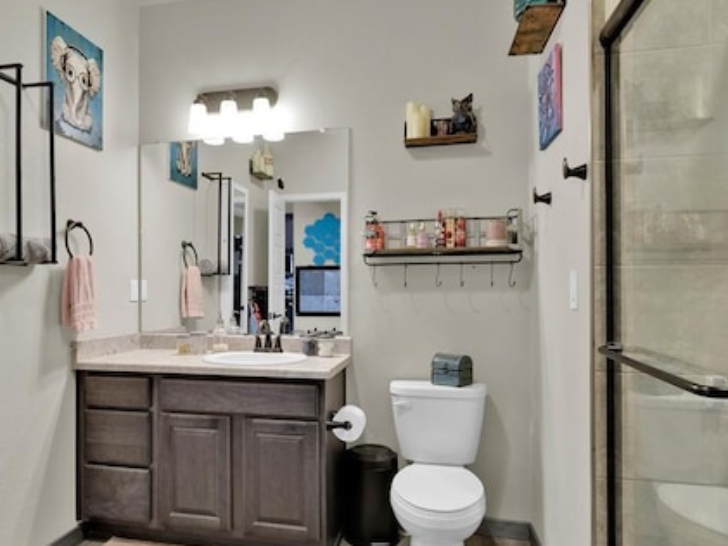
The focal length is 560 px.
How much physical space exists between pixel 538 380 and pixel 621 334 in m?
1.06

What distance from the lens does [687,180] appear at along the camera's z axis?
149cm

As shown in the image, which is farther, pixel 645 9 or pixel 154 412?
pixel 154 412

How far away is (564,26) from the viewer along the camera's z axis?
2105 mm

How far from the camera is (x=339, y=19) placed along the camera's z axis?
9.89 feet

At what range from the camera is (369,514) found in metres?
2.64

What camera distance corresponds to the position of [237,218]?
3.02 m

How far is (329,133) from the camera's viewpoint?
9.82 ft

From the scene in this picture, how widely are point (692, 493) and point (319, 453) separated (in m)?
1.40

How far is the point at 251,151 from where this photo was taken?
3.02 metres

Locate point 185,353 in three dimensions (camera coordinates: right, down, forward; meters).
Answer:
(-0.96, 0.43, 2.93)

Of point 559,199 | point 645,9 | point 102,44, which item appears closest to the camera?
point 645,9

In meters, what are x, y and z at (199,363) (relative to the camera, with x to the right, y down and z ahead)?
(-0.78, 0.43, 2.58)

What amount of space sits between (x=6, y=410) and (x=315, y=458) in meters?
1.29

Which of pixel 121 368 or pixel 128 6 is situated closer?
pixel 121 368

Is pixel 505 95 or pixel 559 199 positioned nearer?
pixel 559 199

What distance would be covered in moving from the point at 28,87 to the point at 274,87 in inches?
50.0

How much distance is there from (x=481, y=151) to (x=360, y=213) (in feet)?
2.25

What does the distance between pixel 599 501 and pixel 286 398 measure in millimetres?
1264

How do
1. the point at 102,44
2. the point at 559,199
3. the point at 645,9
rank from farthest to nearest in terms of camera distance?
the point at 102,44, the point at 559,199, the point at 645,9

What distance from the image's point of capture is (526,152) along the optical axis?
289cm

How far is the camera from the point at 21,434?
2200 mm

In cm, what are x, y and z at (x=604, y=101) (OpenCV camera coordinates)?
(69, -50, 172)
